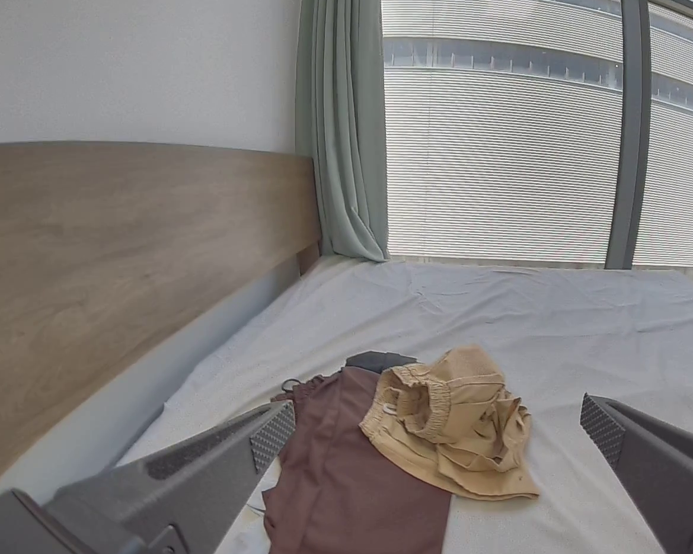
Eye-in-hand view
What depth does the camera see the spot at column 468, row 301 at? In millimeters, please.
It's about 979 mm away.
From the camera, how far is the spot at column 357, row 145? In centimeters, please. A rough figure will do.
Maybe 128 cm.
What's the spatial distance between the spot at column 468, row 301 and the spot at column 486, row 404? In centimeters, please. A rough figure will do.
~62 cm
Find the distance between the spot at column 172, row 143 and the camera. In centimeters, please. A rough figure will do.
66 cm.
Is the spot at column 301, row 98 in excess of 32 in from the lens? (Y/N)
Y
